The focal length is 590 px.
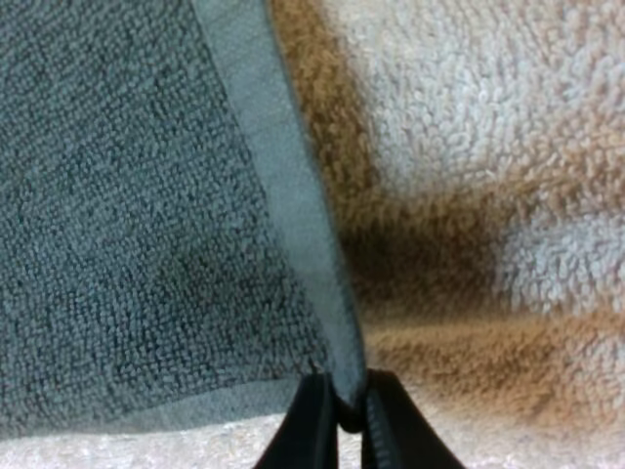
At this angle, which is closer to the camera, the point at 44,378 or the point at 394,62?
the point at 394,62

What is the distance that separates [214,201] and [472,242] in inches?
2.29

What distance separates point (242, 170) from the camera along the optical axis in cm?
12.9

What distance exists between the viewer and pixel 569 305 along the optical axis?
132 millimetres

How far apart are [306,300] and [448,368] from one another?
0.042 metres

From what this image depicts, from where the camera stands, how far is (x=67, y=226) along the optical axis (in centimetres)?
14.4

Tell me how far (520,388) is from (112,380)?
3.93 inches

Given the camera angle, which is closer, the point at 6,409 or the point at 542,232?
the point at 542,232

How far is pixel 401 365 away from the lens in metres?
0.148

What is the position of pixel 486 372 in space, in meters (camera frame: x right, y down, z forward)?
(0.040, 0.031, 0.143)

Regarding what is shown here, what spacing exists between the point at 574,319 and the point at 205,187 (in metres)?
0.087

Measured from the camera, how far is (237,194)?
13.1 cm

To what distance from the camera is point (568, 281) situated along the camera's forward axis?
130 millimetres

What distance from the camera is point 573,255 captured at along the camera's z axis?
0.128 metres

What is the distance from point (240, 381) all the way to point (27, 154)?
74 mm

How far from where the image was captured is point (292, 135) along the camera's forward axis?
0.406ft

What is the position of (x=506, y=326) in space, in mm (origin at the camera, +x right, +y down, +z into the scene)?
(43, 19, 137)

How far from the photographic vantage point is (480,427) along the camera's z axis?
15.1cm

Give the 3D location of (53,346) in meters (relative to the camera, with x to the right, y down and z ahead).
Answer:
(-0.069, 0.026, 0.154)
